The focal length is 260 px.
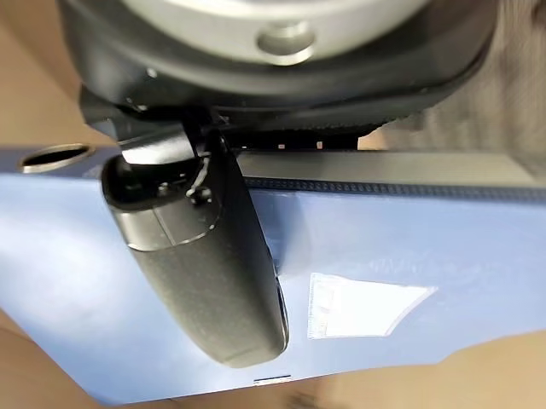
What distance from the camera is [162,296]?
6.6 centimetres

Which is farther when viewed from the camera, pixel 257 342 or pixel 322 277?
pixel 322 277

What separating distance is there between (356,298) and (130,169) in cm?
11.4

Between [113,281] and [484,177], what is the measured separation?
158 millimetres

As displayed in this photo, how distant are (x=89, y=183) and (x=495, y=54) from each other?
0.733 m

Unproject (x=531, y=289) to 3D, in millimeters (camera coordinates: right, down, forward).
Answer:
(114, 33, 112)

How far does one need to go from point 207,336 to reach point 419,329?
12.8 centimetres

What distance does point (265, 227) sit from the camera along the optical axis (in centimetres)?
9.7

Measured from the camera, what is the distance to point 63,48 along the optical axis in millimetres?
394

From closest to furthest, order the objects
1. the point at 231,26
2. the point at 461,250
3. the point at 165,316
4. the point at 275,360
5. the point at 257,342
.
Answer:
the point at 231,26, the point at 257,342, the point at 461,250, the point at 165,316, the point at 275,360

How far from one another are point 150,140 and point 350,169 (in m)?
0.066

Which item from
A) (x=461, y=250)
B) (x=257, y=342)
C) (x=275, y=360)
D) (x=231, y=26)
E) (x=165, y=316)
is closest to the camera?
(x=231, y=26)

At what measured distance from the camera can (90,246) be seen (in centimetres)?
11.1

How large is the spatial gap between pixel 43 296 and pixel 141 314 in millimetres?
49

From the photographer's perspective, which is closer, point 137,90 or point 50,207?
point 137,90

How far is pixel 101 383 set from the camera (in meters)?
0.200

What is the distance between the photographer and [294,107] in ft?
0.174

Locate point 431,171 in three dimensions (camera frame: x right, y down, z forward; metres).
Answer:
(0.056, -0.014, 0.090)

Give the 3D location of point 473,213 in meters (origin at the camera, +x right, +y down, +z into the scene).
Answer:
(0.067, 0.000, 0.086)

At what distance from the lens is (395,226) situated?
0.306 ft

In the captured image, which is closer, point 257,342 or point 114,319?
point 257,342

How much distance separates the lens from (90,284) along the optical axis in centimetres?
12.6

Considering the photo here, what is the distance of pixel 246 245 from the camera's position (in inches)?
2.55
